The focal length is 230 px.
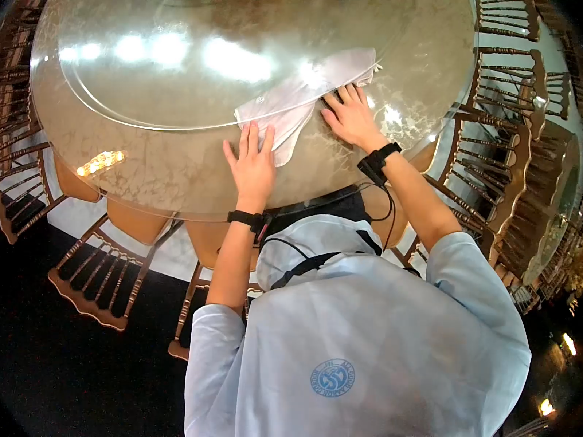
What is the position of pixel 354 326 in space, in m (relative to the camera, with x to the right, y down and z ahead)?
(0.075, 0.129, 0.237)

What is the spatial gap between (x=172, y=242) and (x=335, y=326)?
137.3 cm

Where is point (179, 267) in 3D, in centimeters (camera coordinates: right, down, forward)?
(-75.0, 33.7, 136.5)

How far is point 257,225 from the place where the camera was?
0.427 meters

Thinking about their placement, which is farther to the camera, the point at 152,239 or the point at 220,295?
the point at 152,239

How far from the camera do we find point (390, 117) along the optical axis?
459 millimetres

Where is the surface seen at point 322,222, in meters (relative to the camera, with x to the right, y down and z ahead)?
(0.069, 0.009, 0.503)

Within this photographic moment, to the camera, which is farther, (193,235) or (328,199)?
(193,235)

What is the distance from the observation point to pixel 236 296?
0.341m

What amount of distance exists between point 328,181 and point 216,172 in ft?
0.868

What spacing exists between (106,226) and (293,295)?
57.98 inches

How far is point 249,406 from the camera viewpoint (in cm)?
16.9

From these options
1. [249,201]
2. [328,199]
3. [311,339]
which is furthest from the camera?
[328,199]

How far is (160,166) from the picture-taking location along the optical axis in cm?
46.1

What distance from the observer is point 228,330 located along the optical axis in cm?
28.7

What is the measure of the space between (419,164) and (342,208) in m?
0.533

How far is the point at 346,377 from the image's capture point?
0.609 feet

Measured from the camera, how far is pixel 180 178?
1.585 ft

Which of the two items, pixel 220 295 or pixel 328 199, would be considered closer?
pixel 220 295

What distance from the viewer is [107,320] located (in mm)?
526

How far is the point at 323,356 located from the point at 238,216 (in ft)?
0.933

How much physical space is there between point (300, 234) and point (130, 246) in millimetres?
1190

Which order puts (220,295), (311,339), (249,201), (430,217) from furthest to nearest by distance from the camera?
(249,201)
(220,295)
(430,217)
(311,339)
